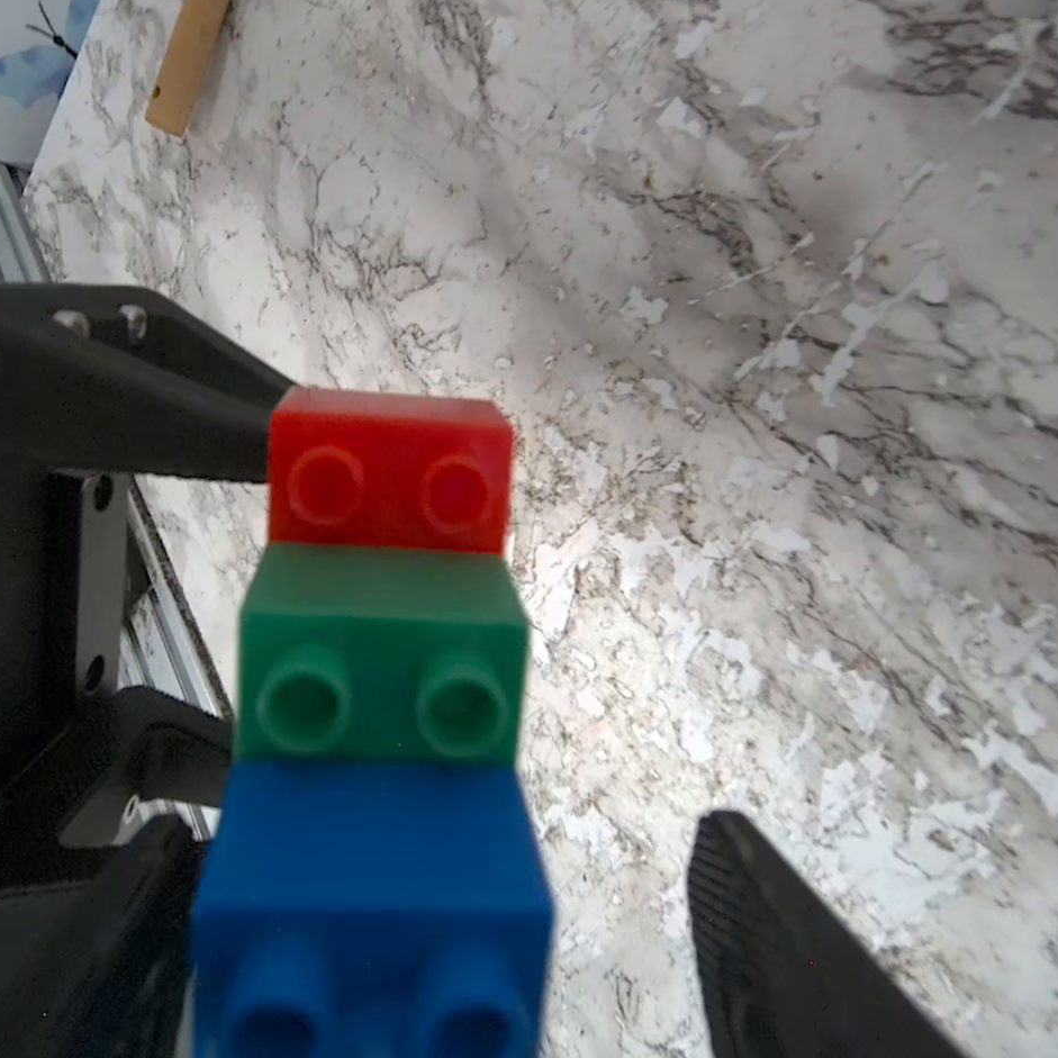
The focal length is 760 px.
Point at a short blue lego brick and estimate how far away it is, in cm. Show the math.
Pixel: (376, 898)
Opposite edges: (192, 935), (551, 935)
Size in the image = 551 − 192 = 359 px
True size ≈ 3.1 cm
Depth = focal length × true size / size in the image = 760 × 3.1 / 359 = 6.6 cm
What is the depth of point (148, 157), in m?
0.479
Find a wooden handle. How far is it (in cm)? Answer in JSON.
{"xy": [188, 55], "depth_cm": 42.2}
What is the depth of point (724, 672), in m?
0.230
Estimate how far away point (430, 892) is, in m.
0.068
